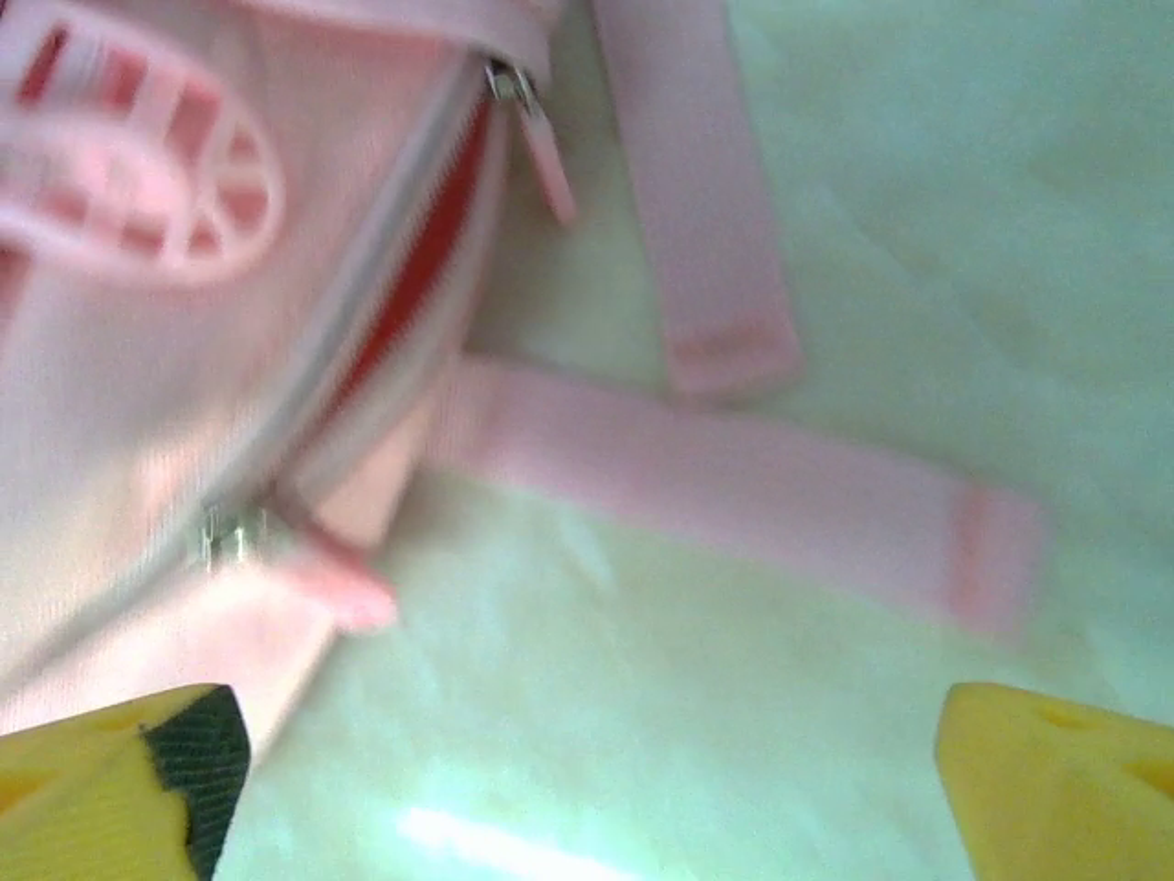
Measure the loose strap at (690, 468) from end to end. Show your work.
Physical size ~ 12.1 cm
Edges: (449, 395), (1038, 574)
Apparent size = sqrt((1038 - 449)**2 + (574 - 395)**2) = 616 px
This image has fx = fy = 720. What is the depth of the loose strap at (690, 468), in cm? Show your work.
Depth = focal length * physical size / apparent size = 720 * 12.1 / 616 = 14.1 cm
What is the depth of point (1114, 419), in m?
0.121
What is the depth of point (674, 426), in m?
0.145
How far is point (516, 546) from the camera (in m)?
0.156
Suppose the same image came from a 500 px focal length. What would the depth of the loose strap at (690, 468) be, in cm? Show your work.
Depth = focal length * physical size / apparent size = 500 * 12.1 / 616 = 9.8 cm
